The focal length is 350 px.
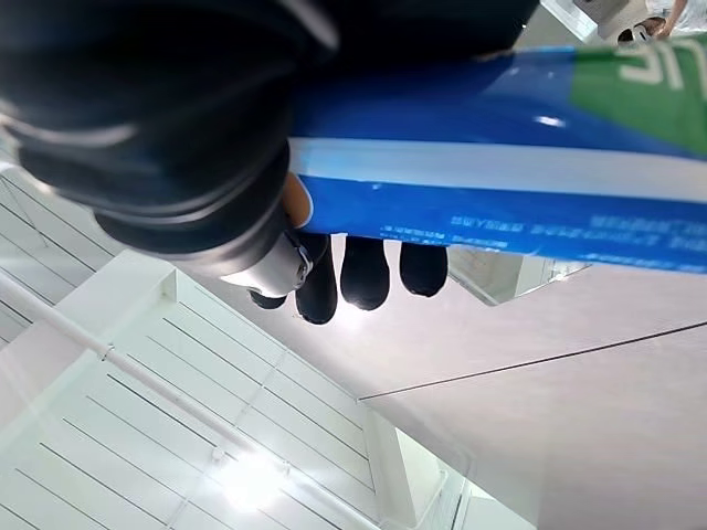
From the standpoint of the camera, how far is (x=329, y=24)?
0.205 feet

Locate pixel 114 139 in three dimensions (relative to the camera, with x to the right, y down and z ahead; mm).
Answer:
(-35, -22, 55)

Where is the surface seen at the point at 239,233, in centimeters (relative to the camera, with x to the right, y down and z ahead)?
(-2.2, -1.1, 7.8)

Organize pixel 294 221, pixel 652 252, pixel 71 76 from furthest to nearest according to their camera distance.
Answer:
pixel 294 221 → pixel 652 252 → pixel 71 76

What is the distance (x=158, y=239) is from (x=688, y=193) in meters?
0.10

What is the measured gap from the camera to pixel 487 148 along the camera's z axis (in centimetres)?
6.5

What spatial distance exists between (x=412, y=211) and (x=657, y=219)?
4.5 cm

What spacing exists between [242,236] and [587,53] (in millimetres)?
78

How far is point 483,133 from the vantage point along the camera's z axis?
0.212 ft

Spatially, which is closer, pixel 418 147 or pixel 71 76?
pixel 71 76

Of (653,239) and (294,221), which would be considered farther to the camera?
(294,221)

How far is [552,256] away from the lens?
81 millimetres

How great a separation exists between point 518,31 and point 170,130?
0.06m

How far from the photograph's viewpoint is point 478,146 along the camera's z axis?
0.07 m

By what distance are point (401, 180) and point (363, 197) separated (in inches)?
0.44

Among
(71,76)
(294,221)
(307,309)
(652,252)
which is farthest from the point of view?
(307,309)

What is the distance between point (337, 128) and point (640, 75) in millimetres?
56

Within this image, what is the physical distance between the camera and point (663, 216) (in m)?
0.06

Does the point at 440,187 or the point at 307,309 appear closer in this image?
the point at 440,187

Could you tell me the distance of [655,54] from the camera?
0.203ft

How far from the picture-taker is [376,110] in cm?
7.4

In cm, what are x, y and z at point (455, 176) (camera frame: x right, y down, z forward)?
(2.4, -2.1, 7.0)

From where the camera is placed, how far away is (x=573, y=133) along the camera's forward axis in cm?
6.0
